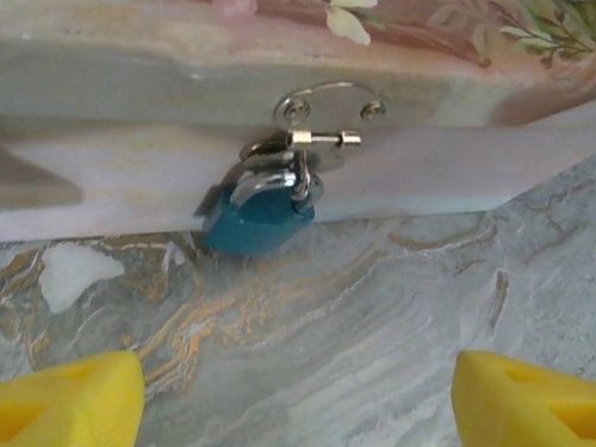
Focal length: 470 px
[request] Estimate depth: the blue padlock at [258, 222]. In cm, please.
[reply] about 11.6 centimetres
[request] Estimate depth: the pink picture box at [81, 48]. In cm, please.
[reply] about 6.4 centimetres
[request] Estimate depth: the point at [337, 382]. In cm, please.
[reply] about 14.7 centimetres
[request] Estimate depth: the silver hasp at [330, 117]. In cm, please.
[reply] about 8.7 centimetres
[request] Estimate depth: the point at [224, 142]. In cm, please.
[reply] about 9.6 centimetres
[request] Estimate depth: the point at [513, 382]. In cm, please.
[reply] about 7.7 centimetres
